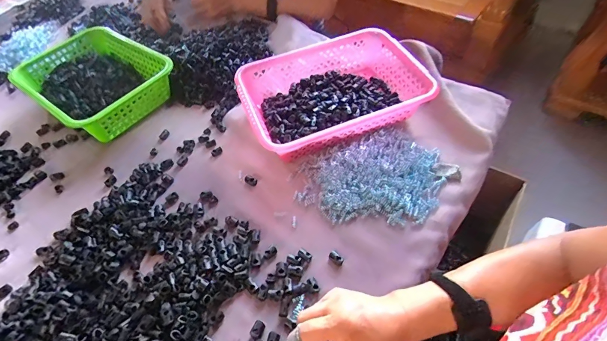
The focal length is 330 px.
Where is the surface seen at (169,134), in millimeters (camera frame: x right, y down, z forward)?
(-257, -68, 615)

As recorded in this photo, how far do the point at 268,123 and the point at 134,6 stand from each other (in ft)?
2.276

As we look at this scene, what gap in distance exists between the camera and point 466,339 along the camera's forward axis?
0.369m

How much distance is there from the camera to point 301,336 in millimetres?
342

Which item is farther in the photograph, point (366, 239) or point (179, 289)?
point (366, 239)

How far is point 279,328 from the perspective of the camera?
1.295 ft

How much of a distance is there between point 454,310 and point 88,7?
1197 millimetres

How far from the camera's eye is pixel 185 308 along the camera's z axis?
1.337 feet

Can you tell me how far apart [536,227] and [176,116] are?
831 mm

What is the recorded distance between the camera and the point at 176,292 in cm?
41.9

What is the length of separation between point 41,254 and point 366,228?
0.477 meters

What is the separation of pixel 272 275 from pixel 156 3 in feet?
2.404

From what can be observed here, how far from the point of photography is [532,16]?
124.7 cm

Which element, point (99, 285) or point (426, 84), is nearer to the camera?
point (99, 285)

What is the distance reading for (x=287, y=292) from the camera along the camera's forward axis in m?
0.418

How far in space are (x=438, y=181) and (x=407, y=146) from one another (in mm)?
77

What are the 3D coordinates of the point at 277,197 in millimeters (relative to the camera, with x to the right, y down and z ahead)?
(-43, 44, 522)

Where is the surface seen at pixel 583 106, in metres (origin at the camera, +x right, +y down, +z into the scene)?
(0.998, -0.228, 1.207)

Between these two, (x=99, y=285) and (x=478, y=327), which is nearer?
(x=478, y=327)

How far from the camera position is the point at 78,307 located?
401 mm

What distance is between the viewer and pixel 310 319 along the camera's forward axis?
352 millimetres

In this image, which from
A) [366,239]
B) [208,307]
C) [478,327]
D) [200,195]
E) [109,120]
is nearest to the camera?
[478,327]

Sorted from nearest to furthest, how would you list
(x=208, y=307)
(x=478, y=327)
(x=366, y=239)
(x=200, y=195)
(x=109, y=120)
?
1. (x=478, y=327)
2. (x=208, y=307)
3. (x=366, y=239)
4. (x=200, y=195)
5. (x=109, y=120)
